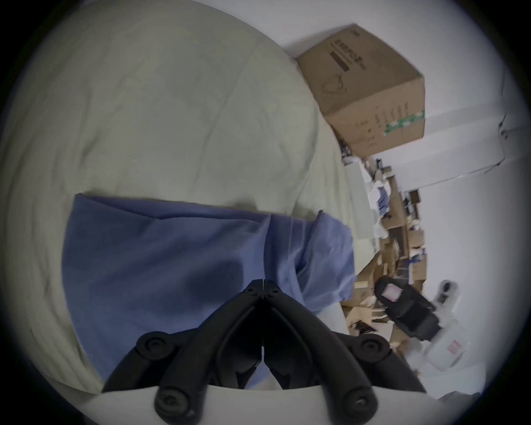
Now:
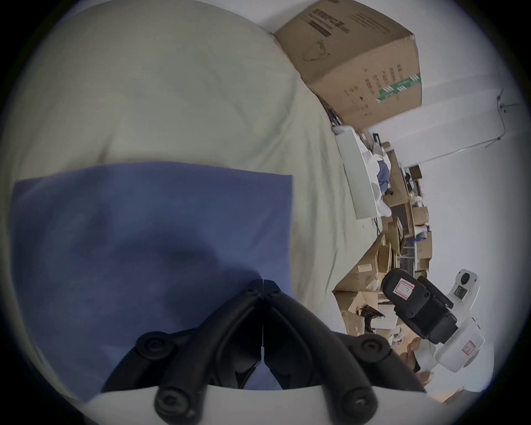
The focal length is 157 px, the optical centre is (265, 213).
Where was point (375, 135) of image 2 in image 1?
[378, 161]
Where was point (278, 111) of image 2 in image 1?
[306, 149]
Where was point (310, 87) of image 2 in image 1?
[326, 119]
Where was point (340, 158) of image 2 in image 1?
[347, 187]
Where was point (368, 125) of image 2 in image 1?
[373, 153]
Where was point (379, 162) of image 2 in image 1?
[380, 188]
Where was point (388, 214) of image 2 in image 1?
[385, 236]
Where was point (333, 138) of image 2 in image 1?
[342, 168]
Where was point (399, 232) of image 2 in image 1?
[395, 253]
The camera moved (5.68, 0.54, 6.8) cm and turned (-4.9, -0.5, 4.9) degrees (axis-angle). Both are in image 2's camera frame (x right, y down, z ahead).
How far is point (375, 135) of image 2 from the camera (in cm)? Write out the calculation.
Same point in image 1: (378, 161)
Lens distortion: too large to triangulate
Estimated depth ≈ 105.2 cm
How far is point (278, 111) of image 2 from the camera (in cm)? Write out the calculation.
Same point in image 1: (306, 149)
Lens distortion: too large to triangulate
Estimated depth ≈ 24.2 cm
